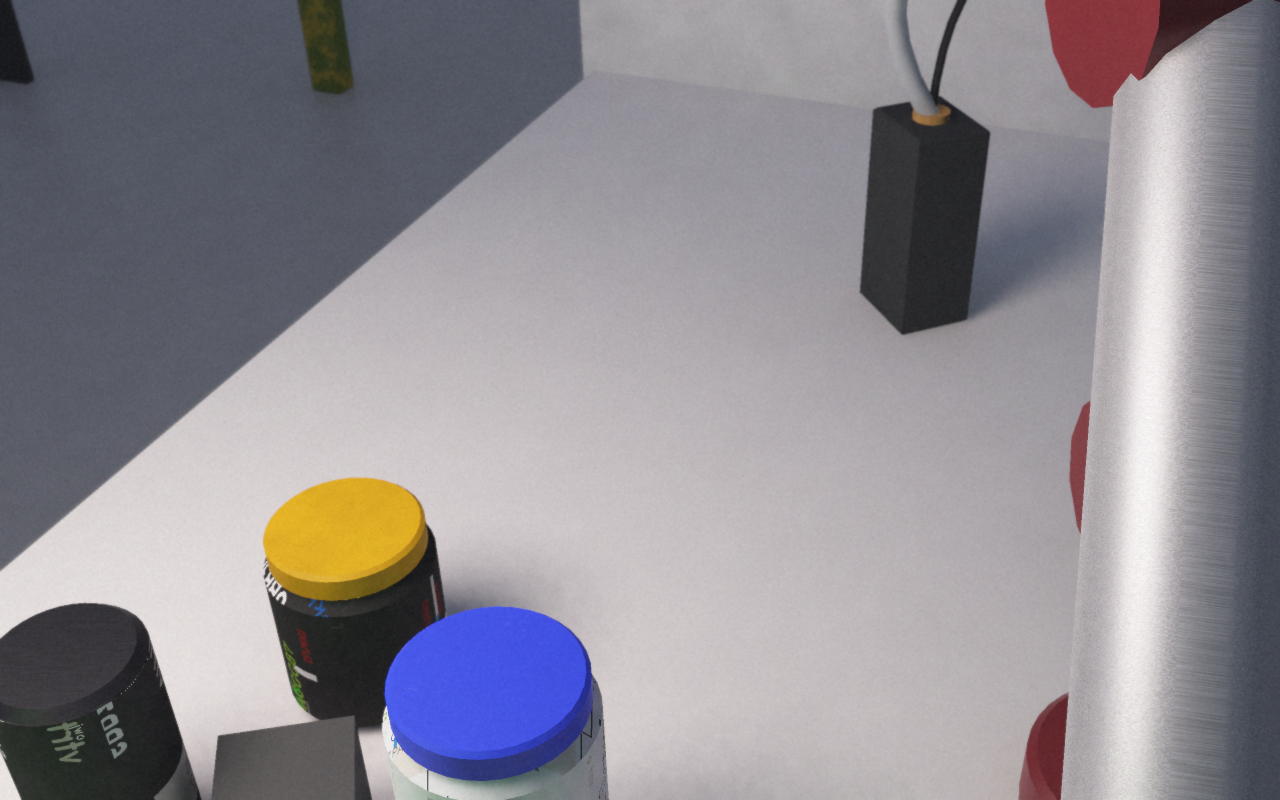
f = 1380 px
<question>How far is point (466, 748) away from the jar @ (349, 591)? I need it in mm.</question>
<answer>161 millimeters</answer>
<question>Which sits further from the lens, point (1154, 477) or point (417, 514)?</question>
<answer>Point (417, 514)</answer>
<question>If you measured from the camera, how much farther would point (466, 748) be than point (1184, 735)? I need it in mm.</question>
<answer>96 millimeters</answer>
